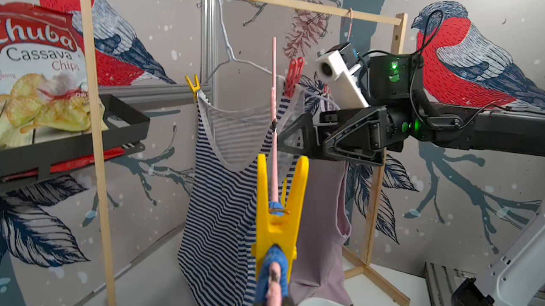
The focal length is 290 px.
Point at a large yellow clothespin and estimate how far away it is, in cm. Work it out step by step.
Pixel: (277, 228)
Opposite edges: (256, 216), (299, 219)
Size in the image = √((299 - 256)² + (219 - 216)²) = 43 px
Physical size ≈ 1.7 cm
Depth = focal length · physical size / size in the image = 290 · 1.7 / 43 = 11.5 cm
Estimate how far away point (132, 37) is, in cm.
69.2
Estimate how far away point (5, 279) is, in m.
0.53
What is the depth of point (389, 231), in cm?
85.2
